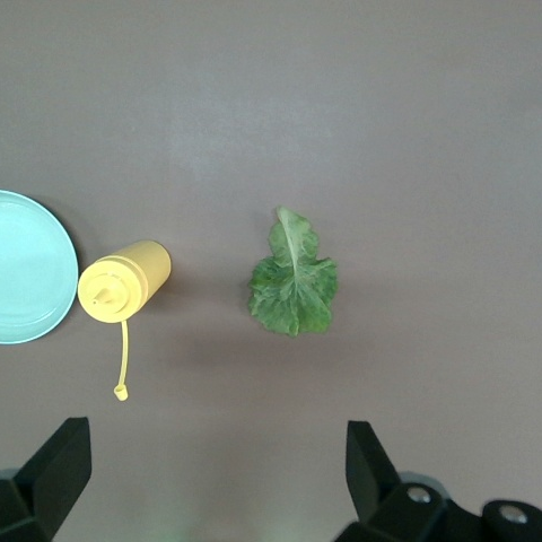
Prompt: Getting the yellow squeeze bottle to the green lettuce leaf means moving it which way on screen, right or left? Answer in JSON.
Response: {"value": "right"}

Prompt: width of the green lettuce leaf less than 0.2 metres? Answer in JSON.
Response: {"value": true}

